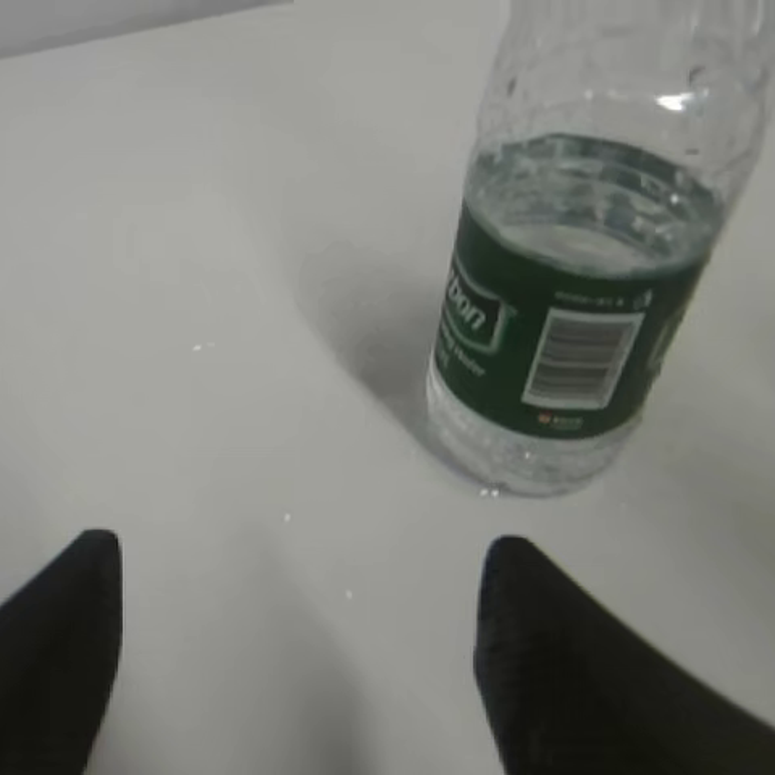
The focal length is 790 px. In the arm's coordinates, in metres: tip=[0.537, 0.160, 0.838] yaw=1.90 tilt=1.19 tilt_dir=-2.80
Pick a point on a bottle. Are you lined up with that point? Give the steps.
Bottle: pixel (622, 125)
Spot straight below the gripper: (308, 763)
Gap right in the picture ≈ 0.065 m
Gap up in the picture ≈ 0.090 m
Picture right, in the arm's axes = (cos(yaw), sin(yaw)) = (cos(1.90), sin(1.90)) = (-0.323, 0.946)
Picture up, in the arm's axes = (-sin(yaw), cos(yaw)) = (-0.946, -0.323)
Move = gap right × picture right + gap up × picture up = 0.065 × (-0.323, 0.946) + 0.090 × (-0.946, -0.323) = (-0.106, 0.032) m
Target = tip + move = (0.537, 0.160) + (-0.106, 0.032) = (0.431, 0.192) m
Length of the move = √((-0.106)² + 0.032²) = 0.111 m
Lined up (within 0.02 m)? 0.111 ≥ 0.02, so no
